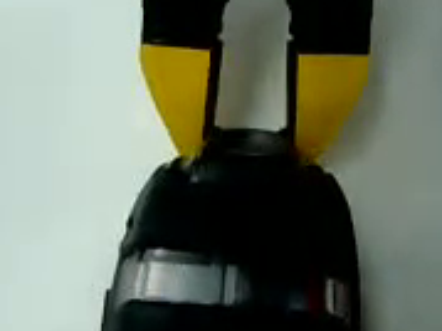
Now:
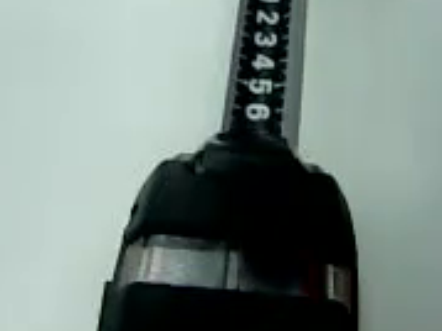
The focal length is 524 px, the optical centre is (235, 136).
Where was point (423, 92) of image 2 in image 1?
[424, 80]
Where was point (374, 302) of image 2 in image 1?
[384, 299]
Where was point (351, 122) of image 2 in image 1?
hidden
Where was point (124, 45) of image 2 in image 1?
[119, 51]
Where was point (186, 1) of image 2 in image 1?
out of view
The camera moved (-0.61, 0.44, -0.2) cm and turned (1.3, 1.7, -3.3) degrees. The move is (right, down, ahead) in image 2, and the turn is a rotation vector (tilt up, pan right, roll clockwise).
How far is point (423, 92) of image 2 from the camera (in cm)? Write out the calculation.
In image 1: (424, 80)
Lens distortion: too large to triangulate
Depth ≈ 20.0 cm
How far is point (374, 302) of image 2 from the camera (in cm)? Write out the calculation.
In image 1: (384, 299)
Lens distortion: too large to triangulate
Depth ≈ 16.4 cm
